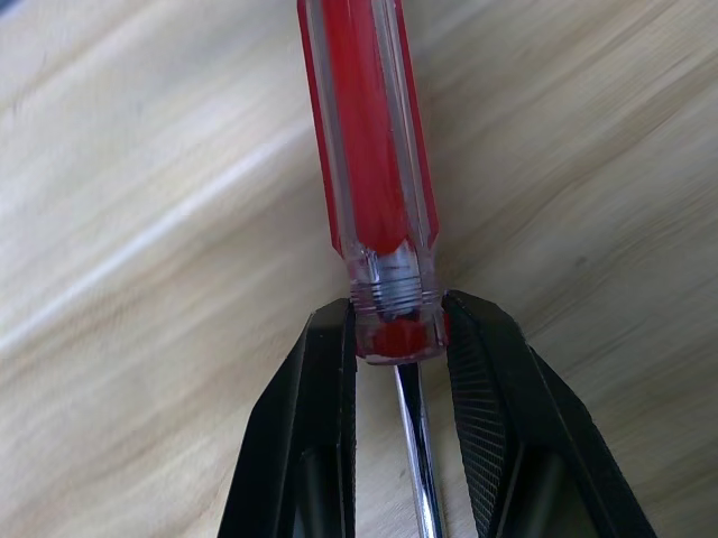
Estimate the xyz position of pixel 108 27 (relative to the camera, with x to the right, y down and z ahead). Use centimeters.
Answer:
(-7.4, -7.4, 13.2)

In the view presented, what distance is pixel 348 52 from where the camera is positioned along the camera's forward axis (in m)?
0.088

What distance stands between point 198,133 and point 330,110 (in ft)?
0.171

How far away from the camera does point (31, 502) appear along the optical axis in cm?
12.4

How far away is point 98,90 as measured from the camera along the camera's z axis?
0.132 meters

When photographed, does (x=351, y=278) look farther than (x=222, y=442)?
No

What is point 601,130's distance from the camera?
4.08 inches

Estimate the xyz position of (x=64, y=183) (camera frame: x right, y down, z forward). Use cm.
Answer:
(-8.8, -2.7, 13.2)

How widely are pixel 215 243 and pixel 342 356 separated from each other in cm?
6.4

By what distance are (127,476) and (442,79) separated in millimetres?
135

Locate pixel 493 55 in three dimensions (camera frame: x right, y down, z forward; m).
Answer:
(0.034, -0.054, 0.109)

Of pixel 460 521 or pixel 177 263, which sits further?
pixel 177 263

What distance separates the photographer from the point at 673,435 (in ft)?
0.310

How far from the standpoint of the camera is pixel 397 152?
88mm

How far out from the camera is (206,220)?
0.401 ft

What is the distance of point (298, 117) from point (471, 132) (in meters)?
0.046

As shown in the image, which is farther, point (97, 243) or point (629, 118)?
point (97, 243)

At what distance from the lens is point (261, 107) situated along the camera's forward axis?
0.121 metres

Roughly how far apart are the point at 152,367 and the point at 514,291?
9.8 centimetres

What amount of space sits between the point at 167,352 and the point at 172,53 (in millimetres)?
86

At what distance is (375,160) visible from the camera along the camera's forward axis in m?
0.088
